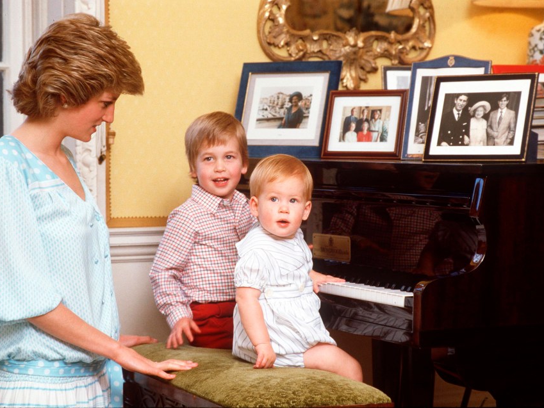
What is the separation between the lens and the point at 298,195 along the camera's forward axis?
220cm

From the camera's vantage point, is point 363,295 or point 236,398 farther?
point 363,295

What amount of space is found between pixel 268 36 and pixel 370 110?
0.72 metres

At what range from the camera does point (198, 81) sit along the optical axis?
10.9 ft

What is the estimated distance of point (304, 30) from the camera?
3.45 meters

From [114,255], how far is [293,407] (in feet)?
5.03

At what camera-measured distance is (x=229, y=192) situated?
103 inches

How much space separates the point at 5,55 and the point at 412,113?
66.6 inches

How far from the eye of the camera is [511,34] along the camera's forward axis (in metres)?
3.82

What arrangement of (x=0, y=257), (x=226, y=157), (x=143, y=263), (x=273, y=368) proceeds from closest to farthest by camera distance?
(x=0, y=257)
(x=273, y=368)
(x=226, y=157)
(x=143, y=263)

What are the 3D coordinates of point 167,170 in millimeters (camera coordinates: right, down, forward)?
(-463, -151, 3282)

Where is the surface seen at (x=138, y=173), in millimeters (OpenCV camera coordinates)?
(-585, -132, 3231)

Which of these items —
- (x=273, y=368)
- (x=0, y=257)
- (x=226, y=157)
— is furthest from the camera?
(x=226, y=157)

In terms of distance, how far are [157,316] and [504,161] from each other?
1626 millimetres

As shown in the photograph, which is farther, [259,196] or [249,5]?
[249,5]

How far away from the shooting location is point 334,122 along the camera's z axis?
119 inches

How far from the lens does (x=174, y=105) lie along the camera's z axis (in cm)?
328

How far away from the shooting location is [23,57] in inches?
120

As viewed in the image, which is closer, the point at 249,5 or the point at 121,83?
the point at 121,83

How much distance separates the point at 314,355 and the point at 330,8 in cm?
187

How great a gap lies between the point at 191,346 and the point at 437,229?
3.03 feet

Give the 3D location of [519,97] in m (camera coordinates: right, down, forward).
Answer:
(0.85, -0.37, 2.55)

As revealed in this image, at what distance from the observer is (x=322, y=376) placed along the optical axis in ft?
6.68
